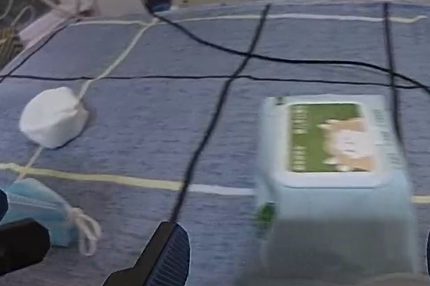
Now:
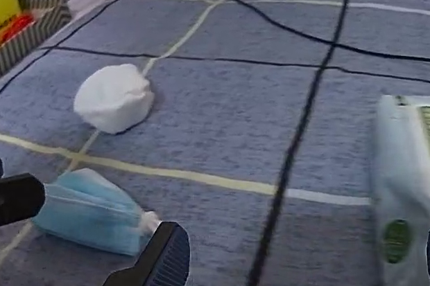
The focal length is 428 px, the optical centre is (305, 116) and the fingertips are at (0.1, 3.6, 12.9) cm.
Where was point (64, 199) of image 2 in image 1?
[10, 202]
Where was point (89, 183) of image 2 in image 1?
[32, 189]
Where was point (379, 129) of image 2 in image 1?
[260, 126]
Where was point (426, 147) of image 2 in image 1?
[285, 139]
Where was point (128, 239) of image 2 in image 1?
[59, 231]
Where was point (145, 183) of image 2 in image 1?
[76, 187]
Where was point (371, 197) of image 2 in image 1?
[255, 187]
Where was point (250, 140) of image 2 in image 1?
[164, 146]
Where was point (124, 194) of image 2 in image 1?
[59, 197]
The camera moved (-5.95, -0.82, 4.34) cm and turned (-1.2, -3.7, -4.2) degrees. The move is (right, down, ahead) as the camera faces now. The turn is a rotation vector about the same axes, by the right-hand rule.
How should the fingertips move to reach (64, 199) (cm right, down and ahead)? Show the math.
Same point in image 1: (10, 202)
Lens distortion: too large to triangulate
Depth by eye ≈ 23.2 cm
Right of the camera ≈ -14.9 cm
Down from the camera ≈ 5.2 cm
From the fingertips = (right, down, depth) − fingertips = (-14.9, 5.2, 23.2) − (0.1, 3.6, 12.9) = (-15.0, 1.6, 10.3) cm
Between the fingers? no
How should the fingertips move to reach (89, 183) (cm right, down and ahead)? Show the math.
Same point in image 1: (32, 189)
Lens distortion: too large to triangulate
Depth by eye ≈ 25.3 cm
Right of the camera ≈ -14.2 cm
Down from the camera ≈ 4.4 cm
From the fingertips = (right, down, depth) − fingertips = (-14.2, 4.4, 25.3) − (0.1, 3.6, 12.9) = (-14.3, 0.8, 12.4) cm
Between the fingers? no
